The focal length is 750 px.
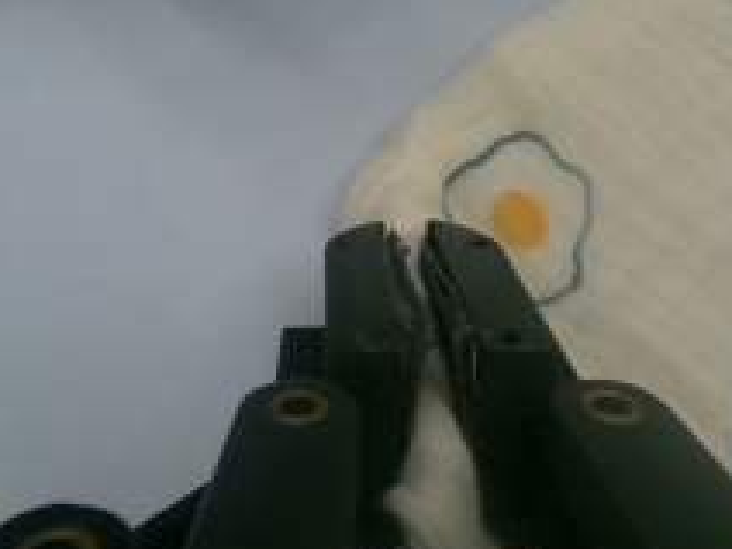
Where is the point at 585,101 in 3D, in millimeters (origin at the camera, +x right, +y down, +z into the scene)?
(32, -26, 111)

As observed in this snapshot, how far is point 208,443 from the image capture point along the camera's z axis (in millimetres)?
118

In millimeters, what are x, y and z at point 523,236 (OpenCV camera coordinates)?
(21, -5, 102)

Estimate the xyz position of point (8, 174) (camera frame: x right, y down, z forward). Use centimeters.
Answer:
(-6.9, -1.9, 14.1)

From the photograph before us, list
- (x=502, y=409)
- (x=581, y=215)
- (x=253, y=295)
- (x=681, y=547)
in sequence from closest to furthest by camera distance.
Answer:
(x=681, y=547), (x=502, y=409), (x=581, y=215), (x=253, y=295)

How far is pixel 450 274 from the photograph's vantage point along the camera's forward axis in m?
0.089

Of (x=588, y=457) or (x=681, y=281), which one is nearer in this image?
(x=588, y=457)

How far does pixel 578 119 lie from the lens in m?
0.110

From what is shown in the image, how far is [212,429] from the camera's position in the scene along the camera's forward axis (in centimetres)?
11.9

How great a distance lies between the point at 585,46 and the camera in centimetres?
11.8

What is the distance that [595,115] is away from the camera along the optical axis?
109 mm

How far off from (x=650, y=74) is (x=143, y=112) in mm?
92

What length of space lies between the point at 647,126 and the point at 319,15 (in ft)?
0.236

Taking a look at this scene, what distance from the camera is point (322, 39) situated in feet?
0.480

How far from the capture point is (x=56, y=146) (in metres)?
0.143

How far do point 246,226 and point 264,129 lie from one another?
0.066 ft

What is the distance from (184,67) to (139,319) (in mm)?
53

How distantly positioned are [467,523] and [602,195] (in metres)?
0.048

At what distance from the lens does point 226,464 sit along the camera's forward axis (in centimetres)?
6.2

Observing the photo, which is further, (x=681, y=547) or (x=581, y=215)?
(x=581, y=215)

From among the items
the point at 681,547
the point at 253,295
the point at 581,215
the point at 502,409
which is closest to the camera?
the point at 681,547
